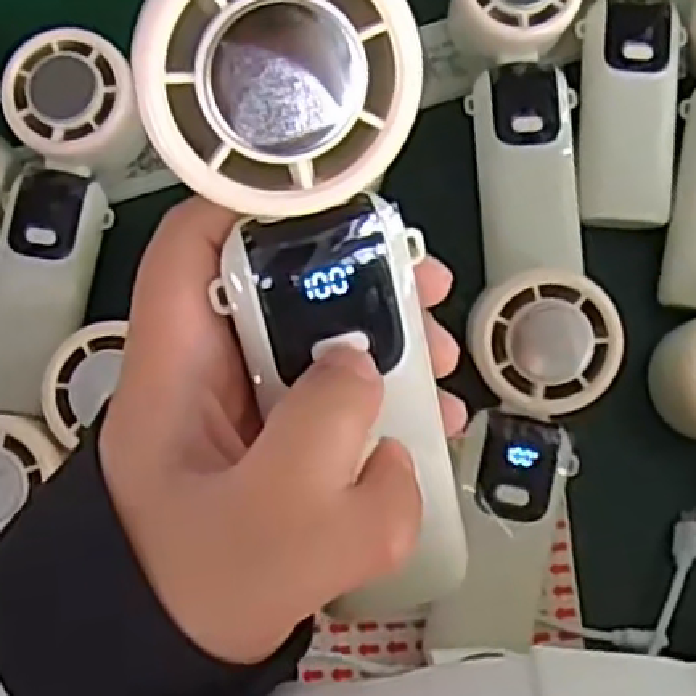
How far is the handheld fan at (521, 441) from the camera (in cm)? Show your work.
Edge pixels: (556, 270), (501, 652)
Real size ≈ 15.8 cm
Size in pixels = √((556 - 501)² + (652 - 270)²) = 386 px
Focal length ≈ 1020 px
Depth = focal length × real size / size in pixels = 1020 × 15.8 / 386 = 41.8 cm
